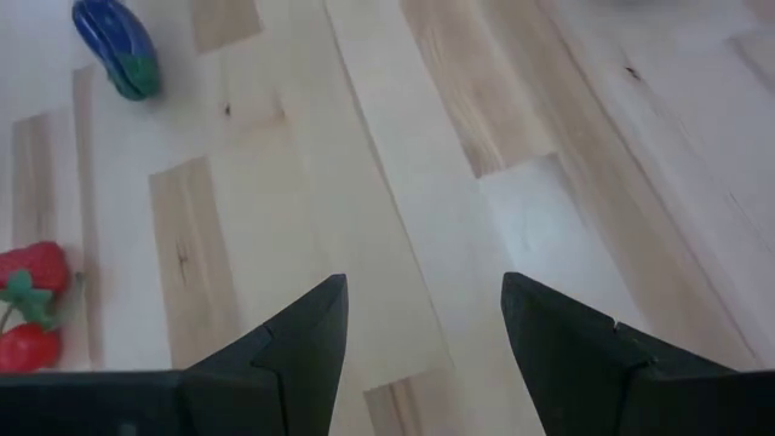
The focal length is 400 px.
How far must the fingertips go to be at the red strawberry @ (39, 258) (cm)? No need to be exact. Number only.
21
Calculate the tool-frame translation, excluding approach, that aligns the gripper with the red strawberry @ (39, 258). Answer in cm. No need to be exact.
left 19, down 3
